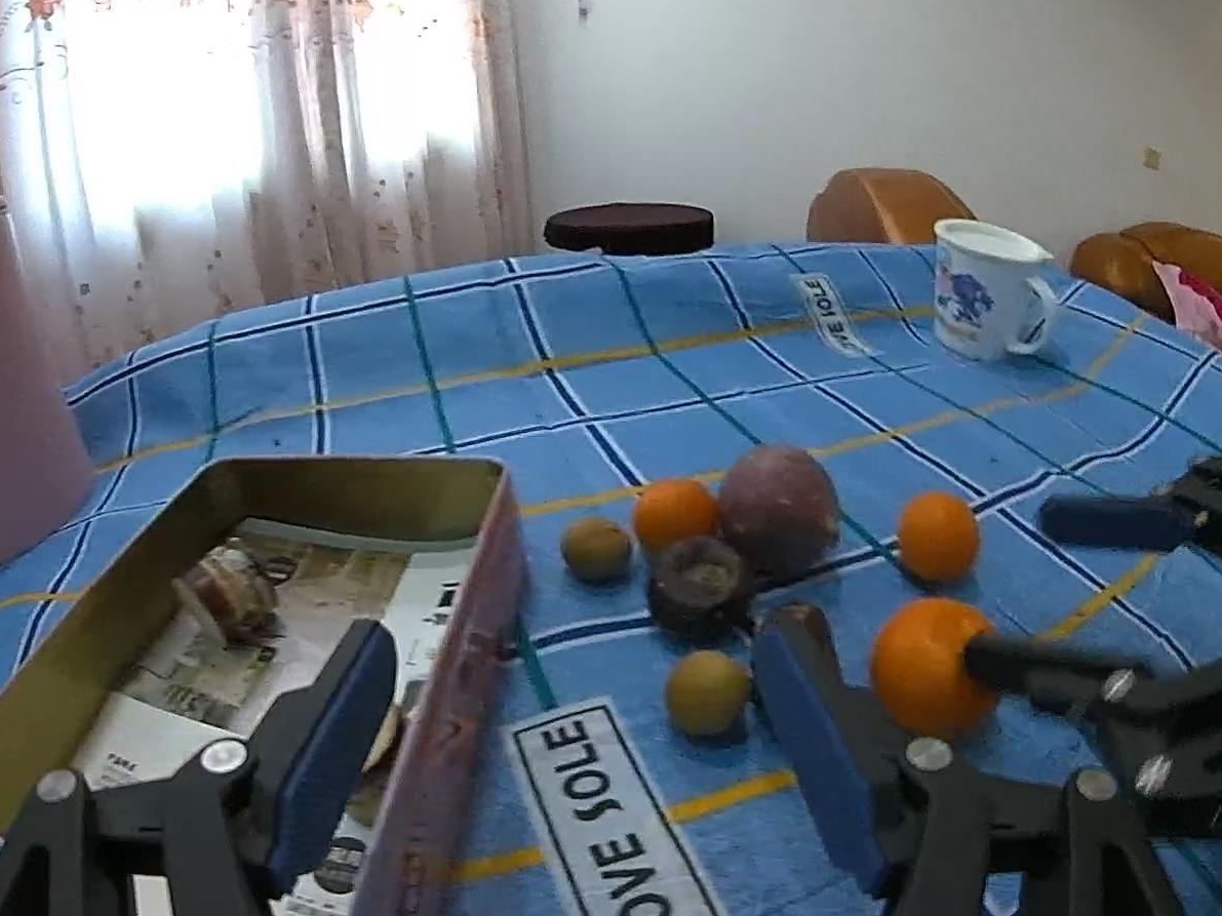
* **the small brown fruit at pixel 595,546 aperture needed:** 0.028 meters
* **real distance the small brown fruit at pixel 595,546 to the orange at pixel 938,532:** 0.136 meters
